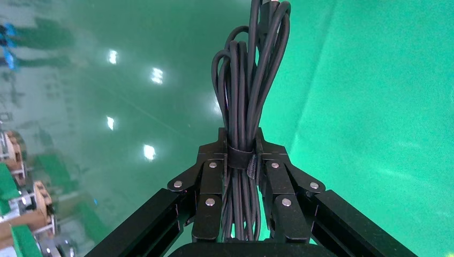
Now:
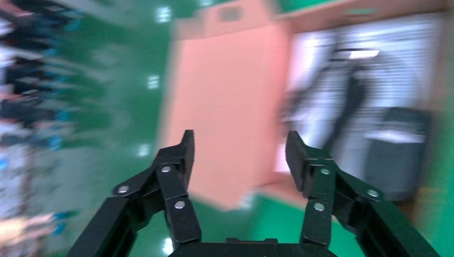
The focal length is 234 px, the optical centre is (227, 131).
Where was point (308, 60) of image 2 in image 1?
out of view
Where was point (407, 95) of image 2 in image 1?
out of view
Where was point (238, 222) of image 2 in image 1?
[221, 29]
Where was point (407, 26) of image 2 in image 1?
out of view
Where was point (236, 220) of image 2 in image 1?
[218, 27]
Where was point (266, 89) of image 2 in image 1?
out of view
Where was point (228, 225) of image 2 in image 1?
[210, 36]
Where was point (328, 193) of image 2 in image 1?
on the gripper
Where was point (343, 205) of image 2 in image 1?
on the gripper
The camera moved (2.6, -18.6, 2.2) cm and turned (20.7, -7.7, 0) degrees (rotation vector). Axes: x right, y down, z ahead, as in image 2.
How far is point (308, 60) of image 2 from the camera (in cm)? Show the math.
In image 1: out of view, so can't triangulate
Estimated depth ≈ 33.4 cm
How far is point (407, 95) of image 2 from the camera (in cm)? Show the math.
In image 1: out of view, so can't triangulate
Estimated depth ≈ 25.1 cm
